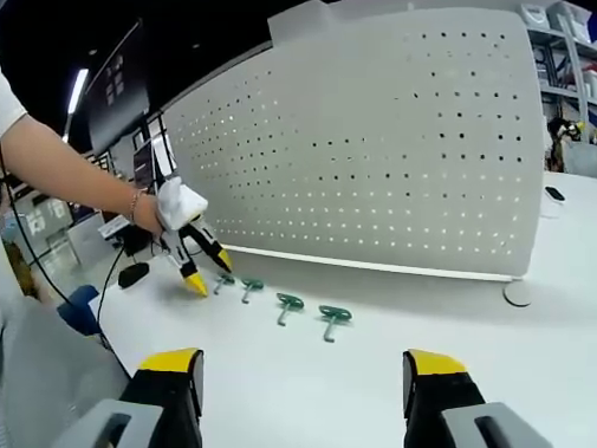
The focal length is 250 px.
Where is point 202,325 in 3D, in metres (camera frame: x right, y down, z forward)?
(-0.147, 0.154, 0.340)

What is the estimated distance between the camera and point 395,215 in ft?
1.100

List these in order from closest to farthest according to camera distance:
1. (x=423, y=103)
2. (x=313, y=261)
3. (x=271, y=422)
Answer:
(x=271, y=422) < (x=423, y=103) < (x=313, y=261)

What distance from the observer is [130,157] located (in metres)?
4.055

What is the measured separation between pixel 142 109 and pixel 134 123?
8.4cm

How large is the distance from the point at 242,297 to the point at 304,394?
20.8 centimetres

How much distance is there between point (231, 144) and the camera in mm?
442

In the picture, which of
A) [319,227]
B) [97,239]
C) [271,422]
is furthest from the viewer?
[97,239]

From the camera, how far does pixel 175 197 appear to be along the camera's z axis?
0.352 meters

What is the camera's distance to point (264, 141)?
1.311ft

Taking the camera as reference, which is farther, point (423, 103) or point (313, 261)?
point (313, 261)

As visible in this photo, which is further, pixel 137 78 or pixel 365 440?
pixel 137 78

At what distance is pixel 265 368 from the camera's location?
0.250m

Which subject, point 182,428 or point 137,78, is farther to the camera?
point 137,78

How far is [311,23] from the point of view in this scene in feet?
7.324

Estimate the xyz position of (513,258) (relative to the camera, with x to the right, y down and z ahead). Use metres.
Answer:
(0.303, 0.043, 0.253)

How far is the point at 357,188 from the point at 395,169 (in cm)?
6.4

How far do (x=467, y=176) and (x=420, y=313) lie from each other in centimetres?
18.3

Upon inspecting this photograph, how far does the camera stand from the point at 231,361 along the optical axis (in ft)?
0.876

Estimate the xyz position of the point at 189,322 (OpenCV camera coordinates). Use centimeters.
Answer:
(-17.4, 15.5, 35.1)

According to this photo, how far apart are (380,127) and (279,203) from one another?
0.221m

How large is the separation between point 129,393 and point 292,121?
0.371m

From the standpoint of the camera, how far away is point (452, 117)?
0.781 ft
